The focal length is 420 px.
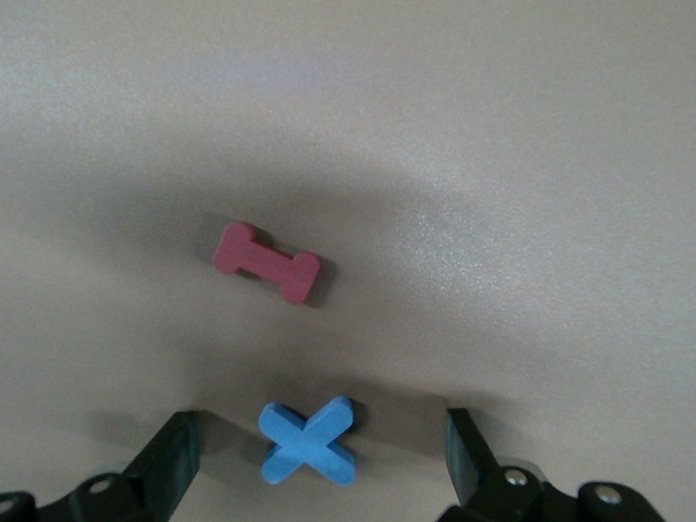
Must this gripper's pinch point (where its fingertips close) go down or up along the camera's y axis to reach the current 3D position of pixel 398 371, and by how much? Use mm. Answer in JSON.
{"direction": "up", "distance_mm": 23}

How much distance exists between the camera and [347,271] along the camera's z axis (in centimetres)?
13.9

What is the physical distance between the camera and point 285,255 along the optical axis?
0.135m

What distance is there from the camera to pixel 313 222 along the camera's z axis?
0.448ft

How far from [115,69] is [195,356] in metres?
0.095

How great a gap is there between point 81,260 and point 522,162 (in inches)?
5.78

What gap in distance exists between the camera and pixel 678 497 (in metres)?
0.147

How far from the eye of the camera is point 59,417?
0.469 feet

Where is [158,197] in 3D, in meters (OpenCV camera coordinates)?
(-0.062, -0.021, 0.135)

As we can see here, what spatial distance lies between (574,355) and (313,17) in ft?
0.455

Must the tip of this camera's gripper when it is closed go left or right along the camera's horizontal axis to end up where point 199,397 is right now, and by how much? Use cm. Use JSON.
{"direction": "left", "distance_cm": 4.1}

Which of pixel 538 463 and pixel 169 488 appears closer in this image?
pixel 169 488

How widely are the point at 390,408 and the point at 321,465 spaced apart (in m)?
0.030

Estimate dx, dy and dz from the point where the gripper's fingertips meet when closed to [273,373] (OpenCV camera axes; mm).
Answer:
(-15, -22, -21)

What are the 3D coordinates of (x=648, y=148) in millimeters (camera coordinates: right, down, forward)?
(95, -37, 133)

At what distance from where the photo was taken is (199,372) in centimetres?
14.2

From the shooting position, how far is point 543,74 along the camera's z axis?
13.1 cm

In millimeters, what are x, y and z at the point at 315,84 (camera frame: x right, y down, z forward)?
(-11, -56, 131)

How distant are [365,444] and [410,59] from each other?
12.8 centimetres

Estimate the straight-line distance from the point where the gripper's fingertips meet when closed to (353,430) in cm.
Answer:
2.2

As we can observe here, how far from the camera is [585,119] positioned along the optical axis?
13.2 cm

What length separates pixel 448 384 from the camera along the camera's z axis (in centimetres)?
14.3

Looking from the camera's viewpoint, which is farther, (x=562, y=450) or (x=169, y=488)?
(x=562, y=450)

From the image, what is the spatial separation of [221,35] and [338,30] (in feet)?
0.119
